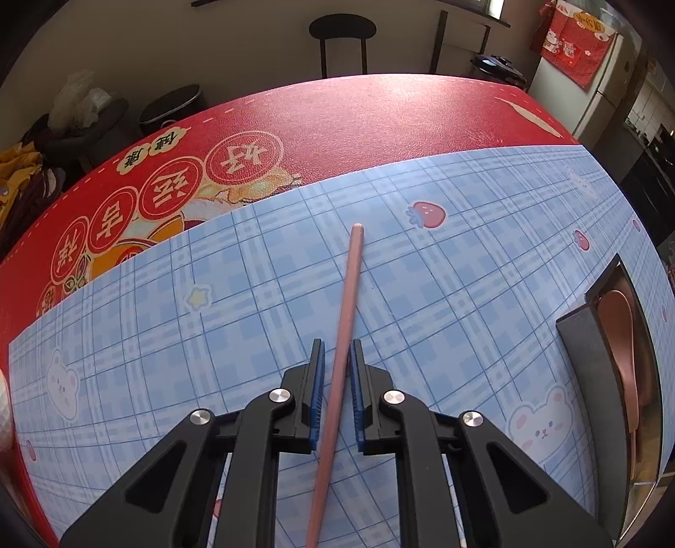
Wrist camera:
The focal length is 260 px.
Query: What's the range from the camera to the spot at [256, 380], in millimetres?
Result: 122 mm
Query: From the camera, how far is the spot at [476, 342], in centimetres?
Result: 13.1 cm
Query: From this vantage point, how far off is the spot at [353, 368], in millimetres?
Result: 99 mm
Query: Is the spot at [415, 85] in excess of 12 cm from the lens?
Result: Yep
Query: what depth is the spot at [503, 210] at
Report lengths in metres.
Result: 0.175 m
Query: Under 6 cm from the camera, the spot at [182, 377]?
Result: Nope
